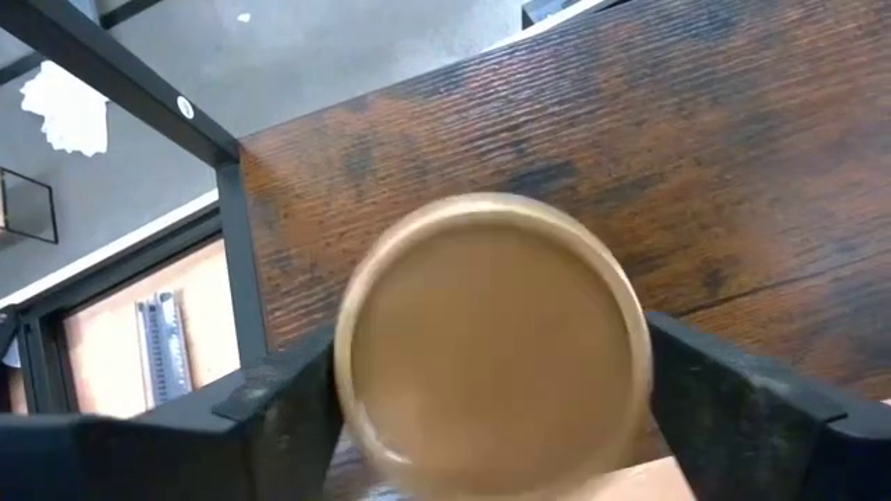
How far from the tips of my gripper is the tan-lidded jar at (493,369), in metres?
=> About 0.023 m
